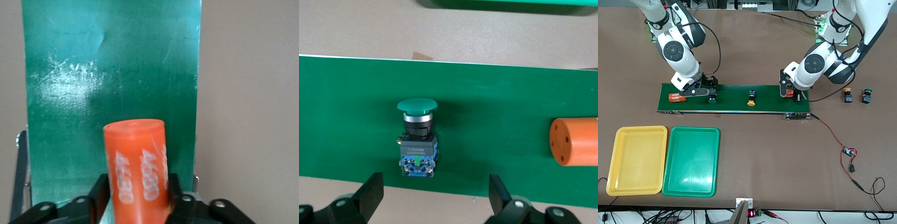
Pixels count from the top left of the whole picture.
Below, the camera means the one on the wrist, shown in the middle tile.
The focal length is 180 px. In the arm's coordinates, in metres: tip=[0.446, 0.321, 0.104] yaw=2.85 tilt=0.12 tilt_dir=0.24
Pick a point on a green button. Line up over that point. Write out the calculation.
Green button: at (416, 137)
Going straight down, the gripper lands at: (443, 159)
Offset right in the picture ≈ -0.022 m
Offset up in the picture ≈ 0.034 m
Picture right, in the arm's axes = (cos(yaw), sin(yaw)) = (cos(2.85), sin(2.85)) = (-0.958, 0.287)
Picture up, in the arm's axes = (-sin(yaw), cos(yaw)) = (-0.287, -0.958)
Move = offset right · picture right + offset up · picture up = -0.022 · (-0.958, 0.287) + 0.034 · (-0.287, -0.958) = (0.011, -0.039) m
New position = tip + move = (0.446, 0.321) + (0.011, -0.039) = (0.457, 0.282) m
Length of the move = √(0.011² + (-0.039)²) = 0.041 m
Lined up already (within 0.02 m)? 0.041 ≥ 0.02, so no
